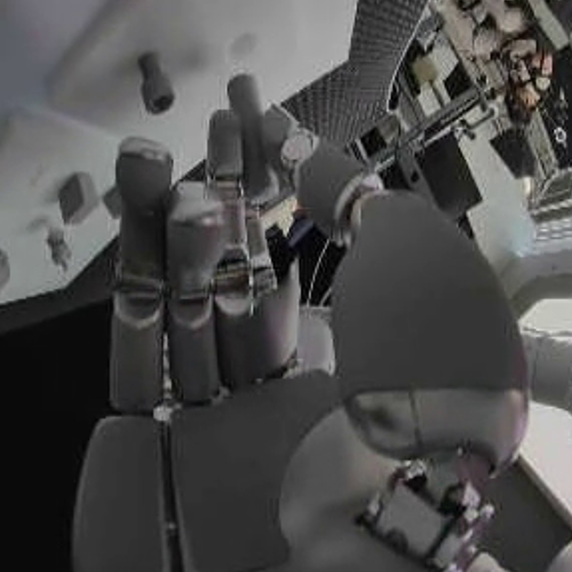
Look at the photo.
<question>How far does the surface at 164,22 sit from the surface at 433,26, in m? Leave out the unit.</question>
<answer>1.298</answer>
<question>Work out how far the surface at 134,56 is from the camera's viewpoint. Measure in m. Leave out the unit.</question>
<answer>0.085</answer>
<question>Is the surface at 433,26 farther from the camera than the surface at 164,22?</question>
<answer>Yes</answer>
<question>How far does the surface at 353,4 lie from the point of view of this shot, in m? Leave out the unit.</question>
<answer>0.130</answer>
<question>Quick one: depth of the surface at 401,46, in m? Leave out the unit.</question>
<answer>0.232</answer>
